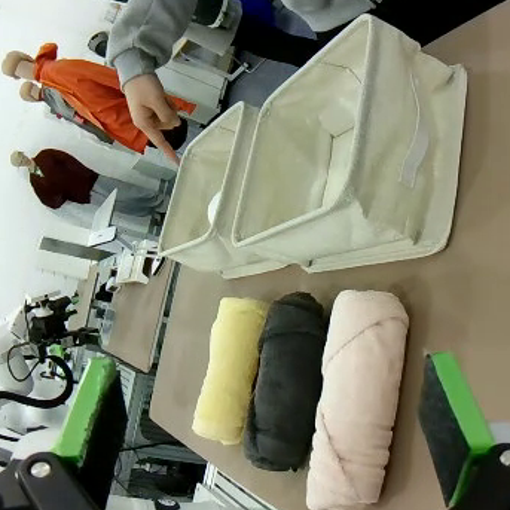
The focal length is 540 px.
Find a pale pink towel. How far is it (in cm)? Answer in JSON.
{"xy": [363, 359], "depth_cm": 48.1}
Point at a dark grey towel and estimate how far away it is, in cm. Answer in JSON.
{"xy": [280, 421], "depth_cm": 57.7}
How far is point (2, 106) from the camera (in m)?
4.508
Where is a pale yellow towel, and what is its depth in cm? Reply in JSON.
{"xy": [220, 403], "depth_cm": 72.7}
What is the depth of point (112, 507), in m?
0.912
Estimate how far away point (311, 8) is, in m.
0.757
